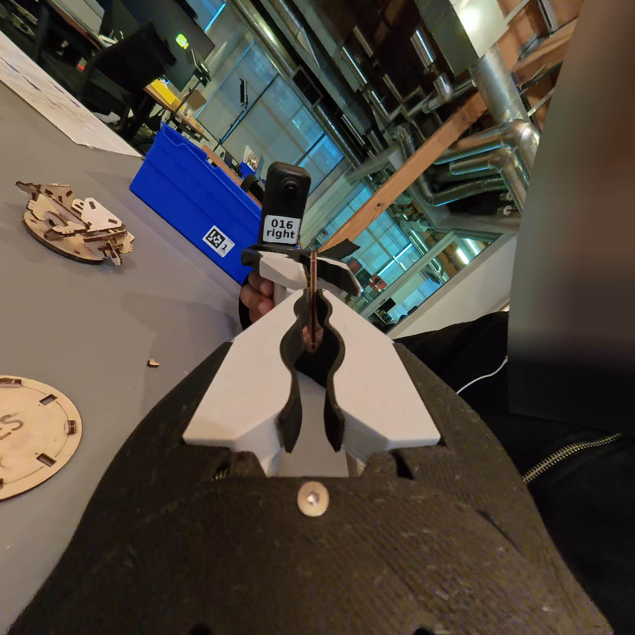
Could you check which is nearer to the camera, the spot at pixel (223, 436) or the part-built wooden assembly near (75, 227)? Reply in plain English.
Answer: When the spot at pixel (223, 436) and the part-built wooden assembly near (75, 227) are compared by distance to the camera, the closer is the spot at pixel (223, 436).
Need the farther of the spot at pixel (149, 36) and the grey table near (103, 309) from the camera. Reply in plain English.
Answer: Of the spot at pixel (149, 36) and the grey table near (103, 309), the more remote from the camera is the spot at pixel (149, 36).
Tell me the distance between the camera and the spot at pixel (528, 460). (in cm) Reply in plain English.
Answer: The estimated depth of the spot at pixel (528, 460) from the camera is 23.4 centimetres.
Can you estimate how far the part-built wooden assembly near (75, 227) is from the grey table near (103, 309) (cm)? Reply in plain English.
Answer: The direct distance between the grey table near (103, 309) and the part-built wooden assembly near (75, 227) works out to 5.9 centimetres.
